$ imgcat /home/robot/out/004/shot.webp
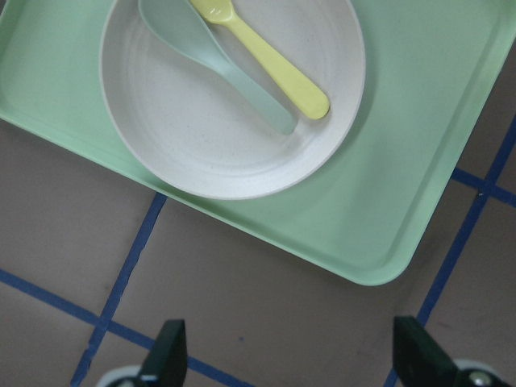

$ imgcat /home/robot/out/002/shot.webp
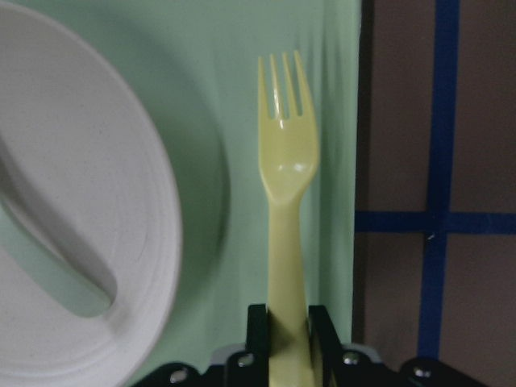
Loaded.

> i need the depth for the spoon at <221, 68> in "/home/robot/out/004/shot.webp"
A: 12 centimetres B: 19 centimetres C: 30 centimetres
C: 30 centimetres
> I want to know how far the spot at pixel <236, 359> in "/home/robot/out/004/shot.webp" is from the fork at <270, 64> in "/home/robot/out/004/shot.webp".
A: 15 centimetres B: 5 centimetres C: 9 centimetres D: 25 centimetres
D: 25 centimetres
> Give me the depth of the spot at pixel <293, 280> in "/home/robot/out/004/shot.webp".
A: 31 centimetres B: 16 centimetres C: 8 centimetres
A: 31 centimetres
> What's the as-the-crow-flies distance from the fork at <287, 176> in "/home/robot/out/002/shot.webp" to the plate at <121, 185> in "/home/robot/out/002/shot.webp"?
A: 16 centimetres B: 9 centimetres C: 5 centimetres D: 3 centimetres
B: 9 centimetres
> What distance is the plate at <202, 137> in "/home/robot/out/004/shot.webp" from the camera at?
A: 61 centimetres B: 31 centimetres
B: 31 centimetres
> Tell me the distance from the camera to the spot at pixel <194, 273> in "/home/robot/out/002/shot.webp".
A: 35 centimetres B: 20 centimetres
B: 20 centimetres
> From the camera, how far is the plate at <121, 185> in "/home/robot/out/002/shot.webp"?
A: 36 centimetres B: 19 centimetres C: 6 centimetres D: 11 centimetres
B: 19 centimetres
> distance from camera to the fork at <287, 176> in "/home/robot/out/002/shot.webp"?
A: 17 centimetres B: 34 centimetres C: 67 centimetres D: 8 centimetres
A: 17 centimetres
